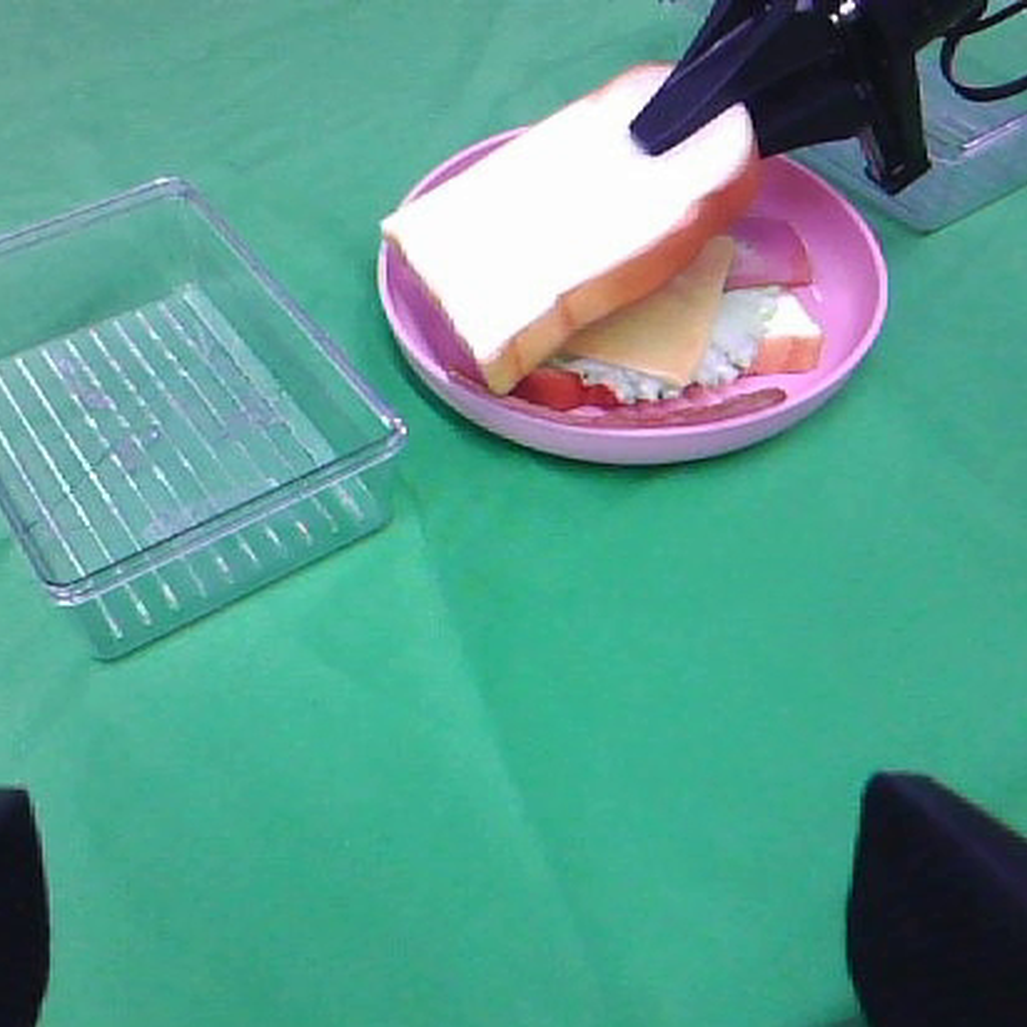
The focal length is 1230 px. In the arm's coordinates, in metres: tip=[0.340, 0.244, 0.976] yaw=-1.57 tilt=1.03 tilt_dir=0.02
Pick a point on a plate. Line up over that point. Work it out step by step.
Plate: pixel (823, 335)
Spot straight below the gripper: below the picture
Gap right in the picture ≈ 0.154 m
Gap up in the picture ≈ 0.328 m
Picture right, in the arm's axes = (cos(yaw), sin(yaw)) = (cos(-1.57), sin(-1.57)) = (0.001, -1.000)
Picture up, in the arm's axes = (-sin(yaw), cos(yaw)) = (1.000, 0.001)
Move = gap right × picture right + gap up × picture up = 0.154 × (0.001, -1.000) + 0.328 × (1.000, 0.001) = (0.328, -0.154) m
New position = tip + move = (0.340, 0.244) + (0.328, -0.154) = (0.668, 0.090) m
Length of the move = √(0.328² + (-0.154)²) = 0.362 m
Lined up before the move (within 0.02 m)? 0.362 ≥ 0.02, so no
